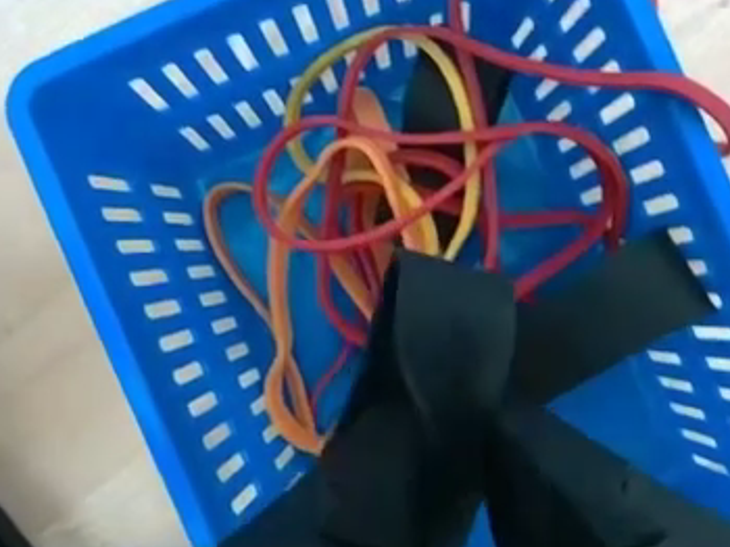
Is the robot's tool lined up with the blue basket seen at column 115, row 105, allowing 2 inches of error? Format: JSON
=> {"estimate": false}
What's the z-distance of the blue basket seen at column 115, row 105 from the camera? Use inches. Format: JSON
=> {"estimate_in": 5.2}
